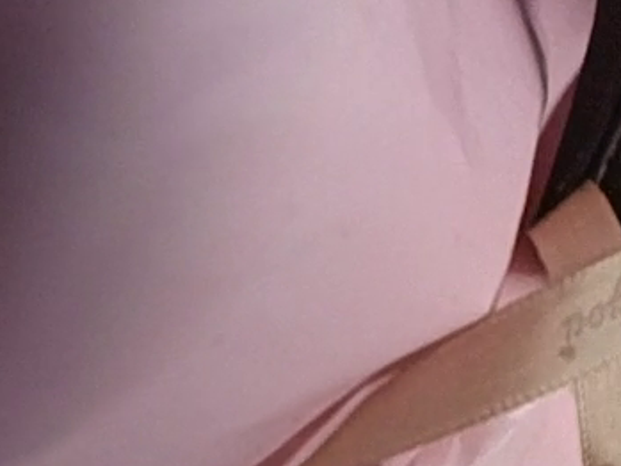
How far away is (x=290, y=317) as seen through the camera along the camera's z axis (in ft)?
0.242

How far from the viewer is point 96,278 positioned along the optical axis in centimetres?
6.7

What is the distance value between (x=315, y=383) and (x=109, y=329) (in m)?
0.027

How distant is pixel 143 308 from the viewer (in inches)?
2.69

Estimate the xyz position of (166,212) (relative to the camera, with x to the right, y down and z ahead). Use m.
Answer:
(-0.017, -0.003, 0.068)

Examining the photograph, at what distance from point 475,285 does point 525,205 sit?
0.015 m

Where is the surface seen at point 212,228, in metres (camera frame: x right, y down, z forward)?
(-0.011, -0.001, 0.070)

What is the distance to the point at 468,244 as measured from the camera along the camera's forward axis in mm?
81

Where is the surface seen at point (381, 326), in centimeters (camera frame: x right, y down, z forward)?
(0.9, 1.2, 7.8)

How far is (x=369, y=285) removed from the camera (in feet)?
0.253

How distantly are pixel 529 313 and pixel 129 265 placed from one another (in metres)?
0.047

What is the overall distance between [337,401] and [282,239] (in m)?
0.023

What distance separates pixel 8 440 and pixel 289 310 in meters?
0.041

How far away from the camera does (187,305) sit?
0.070 m

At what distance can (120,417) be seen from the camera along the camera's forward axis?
2.81 inches

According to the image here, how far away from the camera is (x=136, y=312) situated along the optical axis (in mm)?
68

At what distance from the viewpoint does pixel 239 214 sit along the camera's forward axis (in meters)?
0.071

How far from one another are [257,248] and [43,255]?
0.025 m
